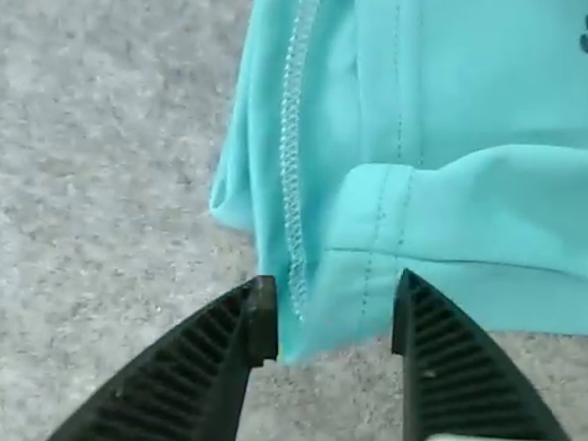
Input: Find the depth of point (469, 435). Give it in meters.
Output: Depth: 0.082 m.
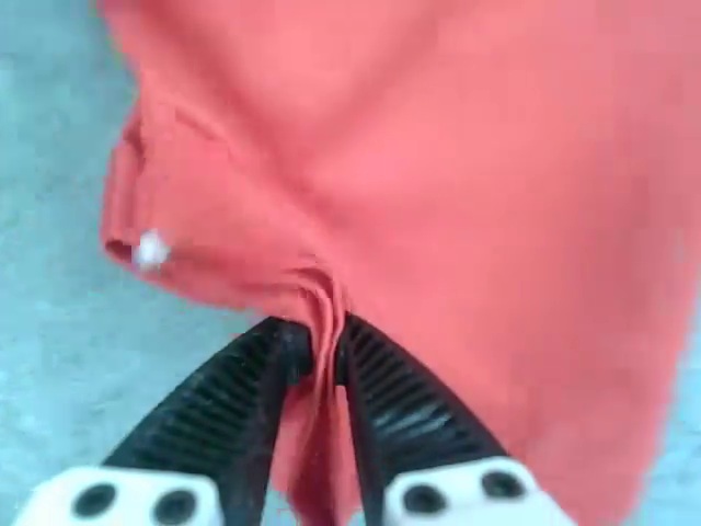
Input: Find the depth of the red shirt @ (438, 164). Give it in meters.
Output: Depth: 0.139 m.
